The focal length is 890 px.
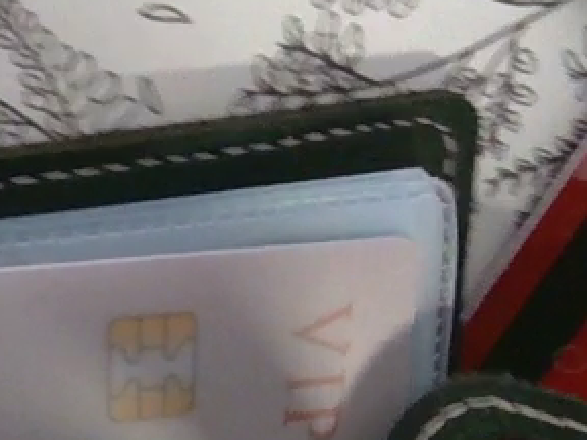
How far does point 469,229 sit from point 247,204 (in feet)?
0.12

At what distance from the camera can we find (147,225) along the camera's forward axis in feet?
0.28

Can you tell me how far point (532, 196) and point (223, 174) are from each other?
4.4cm

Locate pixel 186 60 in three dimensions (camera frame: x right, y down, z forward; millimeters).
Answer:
(-11, -16, 90)

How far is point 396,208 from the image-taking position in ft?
0.31

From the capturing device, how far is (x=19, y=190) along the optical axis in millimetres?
83

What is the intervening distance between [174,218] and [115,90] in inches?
0.56

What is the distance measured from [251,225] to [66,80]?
0.075 ft

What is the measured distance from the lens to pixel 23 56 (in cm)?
8.1

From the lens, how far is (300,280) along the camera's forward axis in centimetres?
9.0

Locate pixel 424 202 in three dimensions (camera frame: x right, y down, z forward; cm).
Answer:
(1.3, -0.2, 9.6)

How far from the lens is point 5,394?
0.266ft

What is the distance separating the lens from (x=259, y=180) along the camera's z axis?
94 millimetres

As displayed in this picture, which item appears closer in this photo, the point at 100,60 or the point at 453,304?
the point at 100,60

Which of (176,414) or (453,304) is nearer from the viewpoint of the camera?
(176,414)

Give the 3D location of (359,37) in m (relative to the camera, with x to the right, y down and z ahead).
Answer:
(0.006, -0.019, 0.099)

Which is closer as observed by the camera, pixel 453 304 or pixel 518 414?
pixel 518 414

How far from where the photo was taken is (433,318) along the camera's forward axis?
9.8cm

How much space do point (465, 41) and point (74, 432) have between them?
0.06m

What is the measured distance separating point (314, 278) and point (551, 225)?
0.131ft

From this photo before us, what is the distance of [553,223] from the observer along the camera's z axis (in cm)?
11.8
